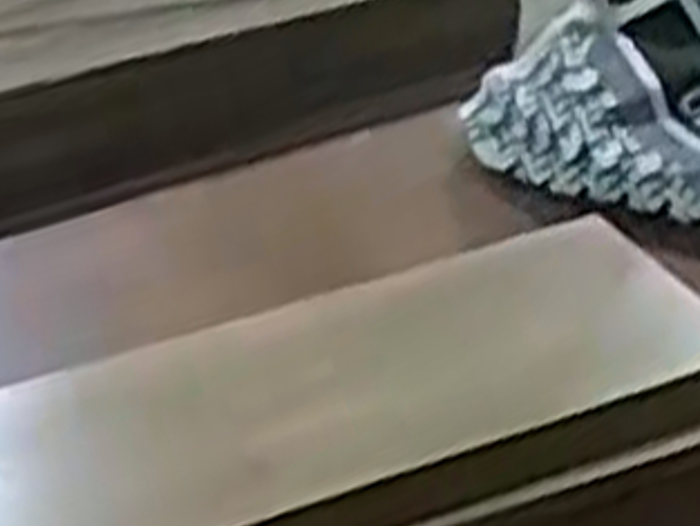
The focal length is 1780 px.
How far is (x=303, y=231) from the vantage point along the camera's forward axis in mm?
1066

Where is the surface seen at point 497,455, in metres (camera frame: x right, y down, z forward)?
(0.055, 0.071, 0.658)

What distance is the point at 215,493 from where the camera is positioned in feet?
2.16

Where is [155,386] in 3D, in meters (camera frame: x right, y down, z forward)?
(-0.075, 0.048, 0.702)

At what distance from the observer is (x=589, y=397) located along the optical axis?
0.67 metres

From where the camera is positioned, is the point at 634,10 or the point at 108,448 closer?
the point at 108,448

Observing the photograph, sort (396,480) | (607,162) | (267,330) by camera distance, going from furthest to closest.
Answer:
(607,162)
(267,330)
(396,480)

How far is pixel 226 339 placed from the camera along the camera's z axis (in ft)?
2.38

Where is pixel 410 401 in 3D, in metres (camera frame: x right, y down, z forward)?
(0.023, 0.052, 0.675)

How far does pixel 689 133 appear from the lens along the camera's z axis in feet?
2.98

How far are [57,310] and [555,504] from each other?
0.47 meters

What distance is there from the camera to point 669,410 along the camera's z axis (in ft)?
2.21

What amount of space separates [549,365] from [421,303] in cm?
8.4

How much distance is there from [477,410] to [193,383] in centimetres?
11.7

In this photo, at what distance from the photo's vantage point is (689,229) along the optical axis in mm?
898

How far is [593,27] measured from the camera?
953 millimetres

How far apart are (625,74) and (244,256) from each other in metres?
0.26

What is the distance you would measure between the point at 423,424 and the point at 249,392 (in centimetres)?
7.6

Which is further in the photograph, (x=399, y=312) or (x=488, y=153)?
(x=488, y=153)

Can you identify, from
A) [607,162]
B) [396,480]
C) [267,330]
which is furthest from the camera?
[607,162]

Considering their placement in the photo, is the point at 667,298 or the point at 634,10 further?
the point at 634,10

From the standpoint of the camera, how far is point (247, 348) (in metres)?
0.72

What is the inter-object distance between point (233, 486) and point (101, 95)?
3.045 ft
